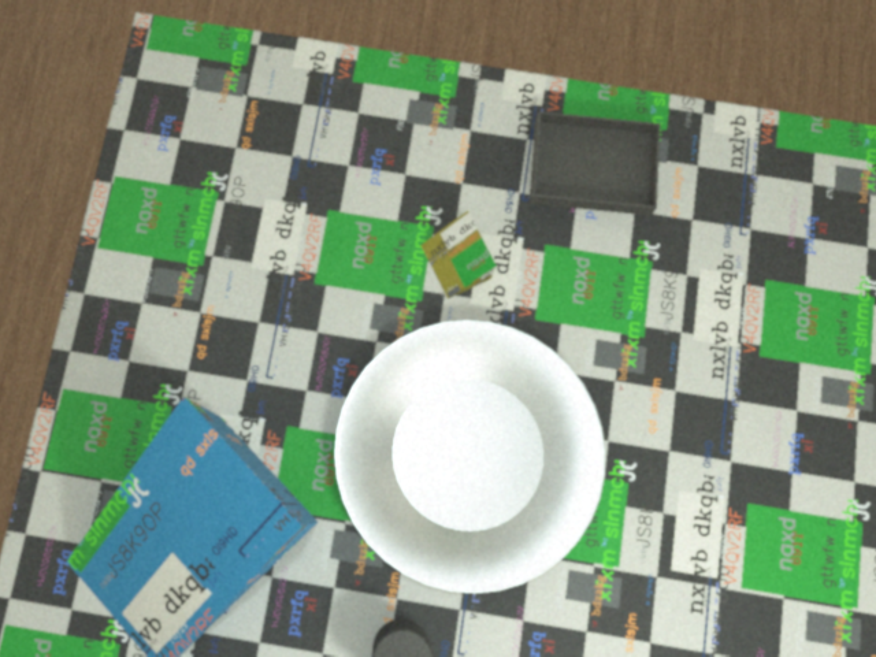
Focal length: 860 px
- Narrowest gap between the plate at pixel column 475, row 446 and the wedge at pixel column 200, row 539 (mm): 24
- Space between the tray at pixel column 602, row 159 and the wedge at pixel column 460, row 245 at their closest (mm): 55
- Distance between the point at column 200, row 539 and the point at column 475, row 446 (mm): 211
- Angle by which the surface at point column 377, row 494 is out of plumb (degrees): 70
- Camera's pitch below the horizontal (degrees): 78
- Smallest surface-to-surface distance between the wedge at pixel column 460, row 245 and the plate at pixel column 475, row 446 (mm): 27
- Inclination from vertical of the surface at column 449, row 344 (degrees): 71
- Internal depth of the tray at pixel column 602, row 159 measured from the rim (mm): 15
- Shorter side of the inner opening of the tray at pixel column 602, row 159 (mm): 67
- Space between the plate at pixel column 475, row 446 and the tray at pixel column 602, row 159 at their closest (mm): 106
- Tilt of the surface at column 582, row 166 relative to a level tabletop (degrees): 0
